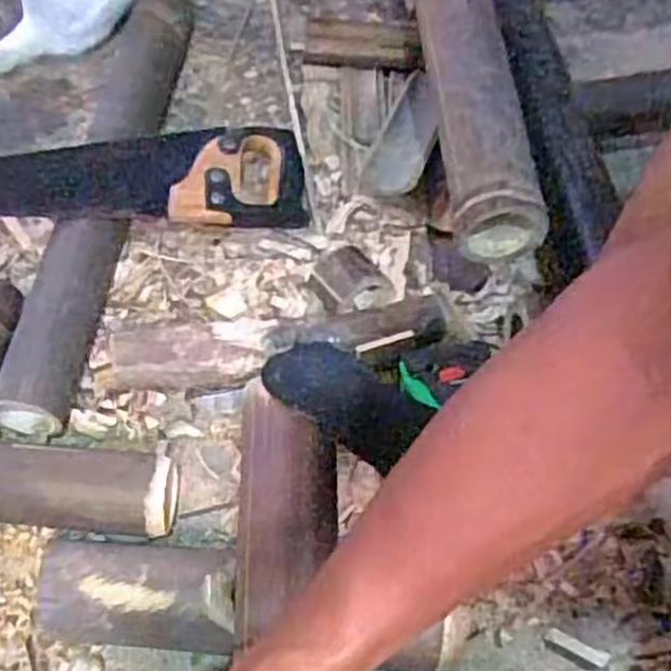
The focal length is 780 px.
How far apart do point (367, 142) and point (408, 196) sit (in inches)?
3.28

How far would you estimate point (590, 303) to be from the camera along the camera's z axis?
34.8cm

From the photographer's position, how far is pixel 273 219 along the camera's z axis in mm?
791

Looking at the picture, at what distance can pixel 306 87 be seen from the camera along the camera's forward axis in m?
0.891

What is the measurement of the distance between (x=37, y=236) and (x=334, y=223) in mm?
291

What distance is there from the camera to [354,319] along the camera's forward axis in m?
0.676

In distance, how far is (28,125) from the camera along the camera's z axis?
2.785 ft

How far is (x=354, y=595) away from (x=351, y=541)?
0.078ft

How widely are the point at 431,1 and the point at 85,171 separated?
1.122 ft

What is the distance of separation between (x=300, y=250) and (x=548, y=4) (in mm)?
424

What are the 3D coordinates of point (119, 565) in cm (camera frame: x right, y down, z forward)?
(-15.6, 16.6, 52.7)

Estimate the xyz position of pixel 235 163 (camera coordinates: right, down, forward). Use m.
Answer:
(-0.105, -0.161, 0.794)

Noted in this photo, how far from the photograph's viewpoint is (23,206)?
2.249 ft

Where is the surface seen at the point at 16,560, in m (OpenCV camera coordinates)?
(-0.255, 0.179, 0.572)

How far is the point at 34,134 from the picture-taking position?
33.47 inches

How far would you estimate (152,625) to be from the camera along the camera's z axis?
1.713 feet

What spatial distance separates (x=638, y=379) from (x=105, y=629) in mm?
389

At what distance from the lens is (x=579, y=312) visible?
349 millimetres
